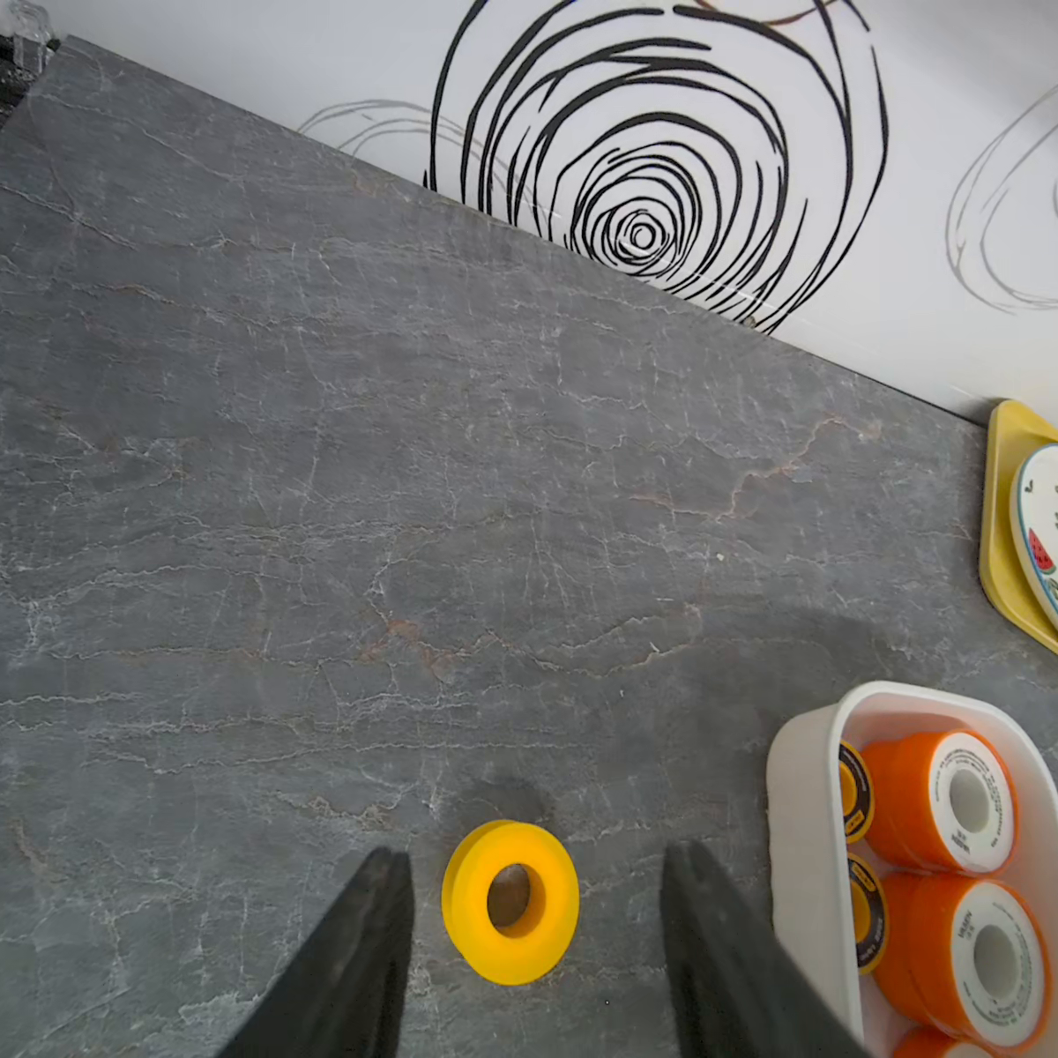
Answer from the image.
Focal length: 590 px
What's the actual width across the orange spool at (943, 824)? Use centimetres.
8.2cm
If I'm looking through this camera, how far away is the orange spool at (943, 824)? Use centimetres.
31.9cm
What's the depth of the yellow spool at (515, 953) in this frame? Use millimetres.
250mm
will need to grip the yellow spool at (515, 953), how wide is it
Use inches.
2.4in
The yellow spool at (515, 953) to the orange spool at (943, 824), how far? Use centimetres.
24.1cm
